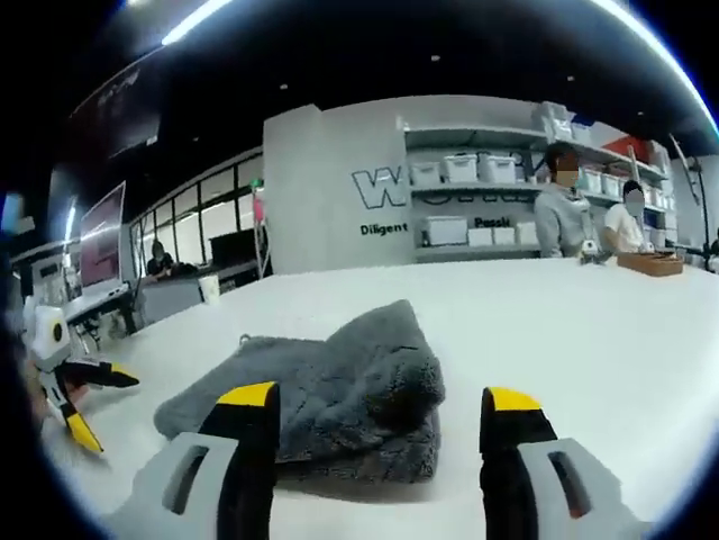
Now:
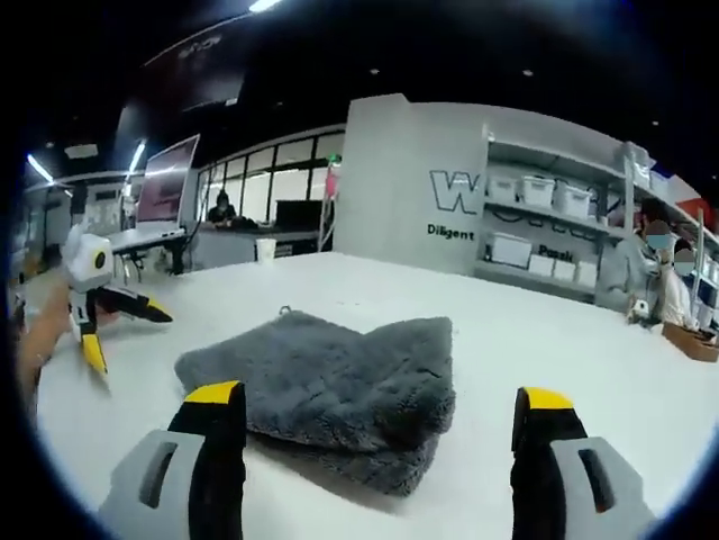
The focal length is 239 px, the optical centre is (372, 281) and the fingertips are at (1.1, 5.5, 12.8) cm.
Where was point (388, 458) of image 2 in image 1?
[397, 445]
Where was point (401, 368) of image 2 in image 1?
[377, 355]
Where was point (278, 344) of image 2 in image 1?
[246, 373]
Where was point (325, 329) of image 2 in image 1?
[288, 346]
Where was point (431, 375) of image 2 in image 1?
[408, 349]
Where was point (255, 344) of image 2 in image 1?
[225, 379]
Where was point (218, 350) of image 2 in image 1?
[191, 393]
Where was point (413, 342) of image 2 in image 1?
[379, 328]
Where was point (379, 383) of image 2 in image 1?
[360, 374]
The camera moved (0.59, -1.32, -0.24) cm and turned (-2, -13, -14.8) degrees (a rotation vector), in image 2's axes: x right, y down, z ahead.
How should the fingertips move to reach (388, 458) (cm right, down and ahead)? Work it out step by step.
In image 1: (397, 445)
Lens distortion: too large to triangulate
Depth by eye ≈ 11.4 cm
Right of the camera ≈ 0.9 cm
Down from the camera ≈ 10.6 cm
Offset = (right, down, depth) - fingertips = (0.9, 10.6, 11.4) - (1.1, 5.5, 12.8) = (-0.2, 5.1, -1.4) cm
Would closing now pinch that exact spot? no
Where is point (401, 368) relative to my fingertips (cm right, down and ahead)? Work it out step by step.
In image 1: (377, 355)
Lens distortion: too large to triangulate
Depth by eye ≈ 16.4 cm
Right of the camera ≈ 2.1 cm
Down from the camera ≈ 6.3 cm
Offset = (right, down, depth) - fingertips = (2.1, 6.3, 16.4) - (1.1, 5.5, 12.8) = (1.0, 0.8, 3.6) cm
Would closing now pinch that exact spot? no
